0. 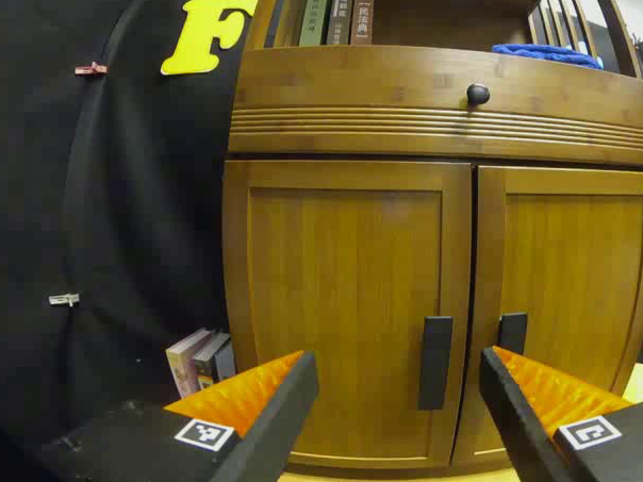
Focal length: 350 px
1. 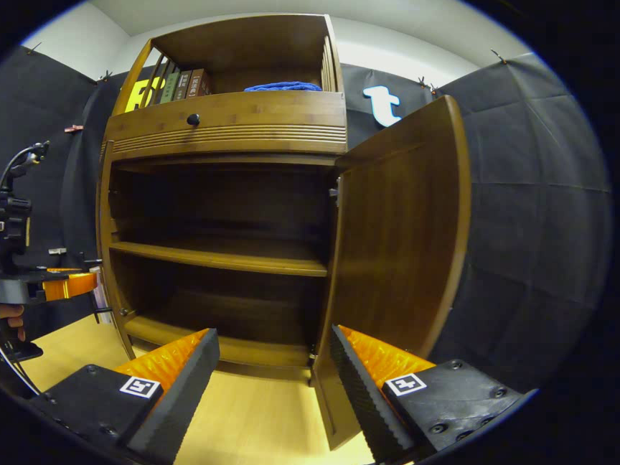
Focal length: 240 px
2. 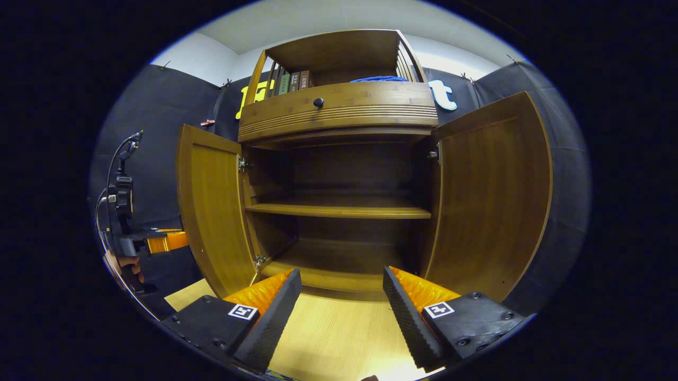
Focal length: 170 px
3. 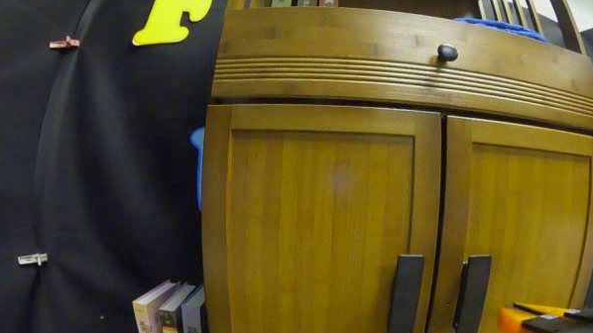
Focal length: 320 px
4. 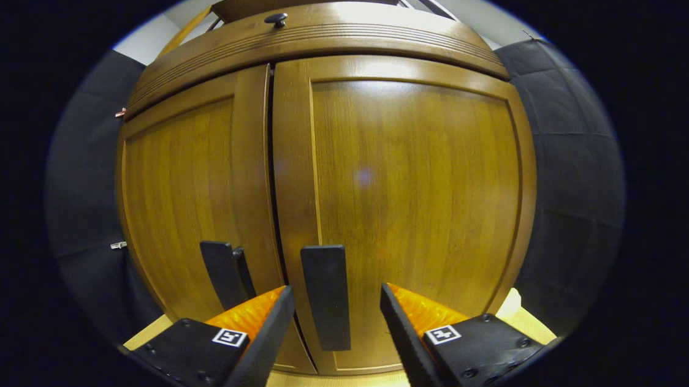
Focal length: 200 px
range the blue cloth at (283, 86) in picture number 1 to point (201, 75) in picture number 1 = 39.9 centimeters
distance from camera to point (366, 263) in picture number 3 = 35.5 centimeters
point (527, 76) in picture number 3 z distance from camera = 33.8 centimeters
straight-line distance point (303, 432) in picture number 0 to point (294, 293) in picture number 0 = 26.3 centimeters
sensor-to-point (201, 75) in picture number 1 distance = 56.6 centimeters
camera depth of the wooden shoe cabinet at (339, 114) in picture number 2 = 38.1 centimeters
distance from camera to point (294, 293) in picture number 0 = 39.5 centimeters
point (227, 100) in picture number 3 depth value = 38.0 centimeters
